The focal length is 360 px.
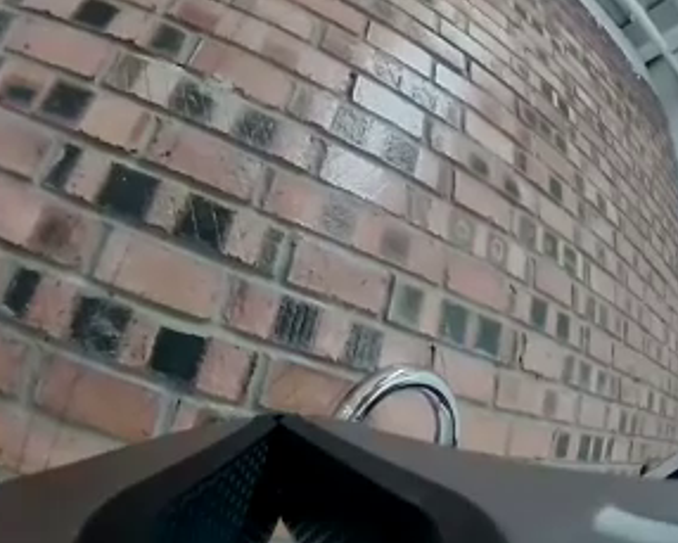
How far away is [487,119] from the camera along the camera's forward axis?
1.795ft

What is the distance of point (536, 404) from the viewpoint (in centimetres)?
51.0

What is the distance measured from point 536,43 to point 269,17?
682mm

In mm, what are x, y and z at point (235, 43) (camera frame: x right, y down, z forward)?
(-111, -265, 355)

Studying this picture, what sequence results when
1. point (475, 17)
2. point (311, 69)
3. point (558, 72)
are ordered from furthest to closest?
point (558, 72) → point (475, 17) → point (311, 69)

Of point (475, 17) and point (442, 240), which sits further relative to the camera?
point (475, 17)

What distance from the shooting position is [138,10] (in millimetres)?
303

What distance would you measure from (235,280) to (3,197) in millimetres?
230

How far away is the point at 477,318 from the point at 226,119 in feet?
1.280

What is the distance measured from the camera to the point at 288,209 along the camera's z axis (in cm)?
35.7

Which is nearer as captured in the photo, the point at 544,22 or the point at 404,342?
the point at 404,342

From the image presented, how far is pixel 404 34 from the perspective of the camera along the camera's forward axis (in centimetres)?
49.2

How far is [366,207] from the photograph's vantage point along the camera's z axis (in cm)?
40.4

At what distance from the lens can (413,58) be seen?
1.610ft

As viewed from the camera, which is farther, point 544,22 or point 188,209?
point 544,22

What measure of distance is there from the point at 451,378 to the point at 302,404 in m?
0.196

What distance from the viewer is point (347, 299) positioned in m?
0.376

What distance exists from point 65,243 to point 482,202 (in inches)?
20.20

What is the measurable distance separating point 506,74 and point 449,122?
0.244 meters

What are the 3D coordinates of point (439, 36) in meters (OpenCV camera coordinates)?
(0.182, -0.387, 0.535)

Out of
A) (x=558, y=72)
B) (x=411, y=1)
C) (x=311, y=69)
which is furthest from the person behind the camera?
(x=558, y=72)

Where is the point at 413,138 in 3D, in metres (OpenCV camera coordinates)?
(0.102, -0.173, 0.459)

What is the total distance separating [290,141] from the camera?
0.370 meters
